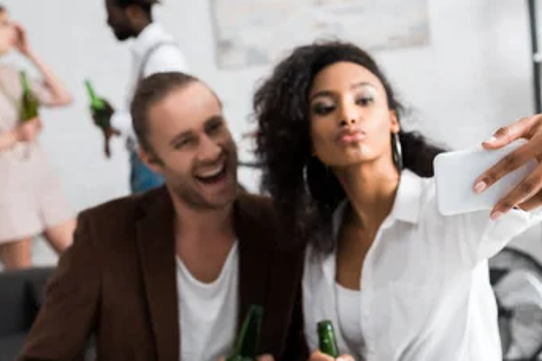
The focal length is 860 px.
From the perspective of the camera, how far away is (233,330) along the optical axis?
1.70 meters

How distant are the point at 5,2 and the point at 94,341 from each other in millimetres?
3686

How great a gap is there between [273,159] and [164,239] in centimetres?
27

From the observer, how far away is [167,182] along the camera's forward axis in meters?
1.73

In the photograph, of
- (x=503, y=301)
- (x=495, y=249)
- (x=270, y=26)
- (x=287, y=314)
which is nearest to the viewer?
(x=495, y=249)

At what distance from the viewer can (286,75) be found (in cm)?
161

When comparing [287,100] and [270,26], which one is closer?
[287,100]

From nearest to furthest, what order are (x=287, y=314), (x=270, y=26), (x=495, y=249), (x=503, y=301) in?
1. (x=495, y=249)
2. (x=287, y=314)
3. (x=503, y=301)
4. (x=270, y=26)

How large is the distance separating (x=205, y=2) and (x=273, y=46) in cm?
45

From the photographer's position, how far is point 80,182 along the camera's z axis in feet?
16.5

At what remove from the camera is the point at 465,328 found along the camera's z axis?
146cm

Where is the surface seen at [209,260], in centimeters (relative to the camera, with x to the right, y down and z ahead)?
(-12, 16, 174)

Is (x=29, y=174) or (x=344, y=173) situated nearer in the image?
(x=344, y=173)

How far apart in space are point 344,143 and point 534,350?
6.76 ft

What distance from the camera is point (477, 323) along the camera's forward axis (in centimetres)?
148

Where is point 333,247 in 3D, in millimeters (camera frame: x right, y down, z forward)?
(117, 126, 1605)

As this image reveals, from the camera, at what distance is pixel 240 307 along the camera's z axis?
66.1 inches

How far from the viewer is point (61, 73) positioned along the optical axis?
505 cm

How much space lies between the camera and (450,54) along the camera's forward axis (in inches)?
171

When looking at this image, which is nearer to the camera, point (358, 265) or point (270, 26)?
point (358, 265)

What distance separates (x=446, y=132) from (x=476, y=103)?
21cm

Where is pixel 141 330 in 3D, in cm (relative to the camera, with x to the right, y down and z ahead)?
(-25, 29, 166)

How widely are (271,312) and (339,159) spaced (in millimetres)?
346
